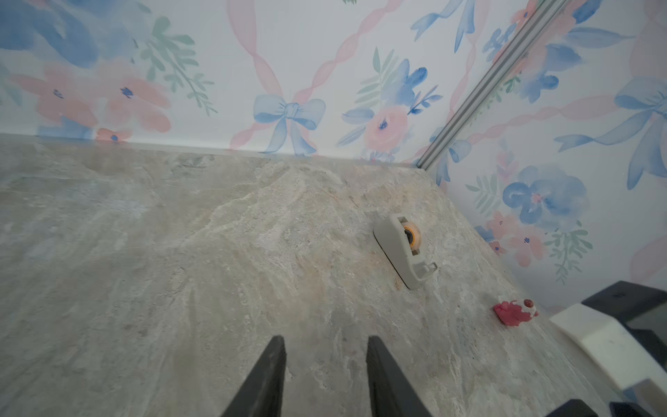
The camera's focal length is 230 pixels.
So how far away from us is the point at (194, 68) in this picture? About 332 millimeters from the camera.
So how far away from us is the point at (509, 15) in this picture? About 514 millimeters from the camera.
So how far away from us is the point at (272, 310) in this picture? About 275 millimeters from the camera.
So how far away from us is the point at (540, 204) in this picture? About 568 millimeters from the camera.
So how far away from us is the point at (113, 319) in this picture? About 212 millimeters from the camera.
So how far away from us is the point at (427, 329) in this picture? About 354 millimeters from the camera.
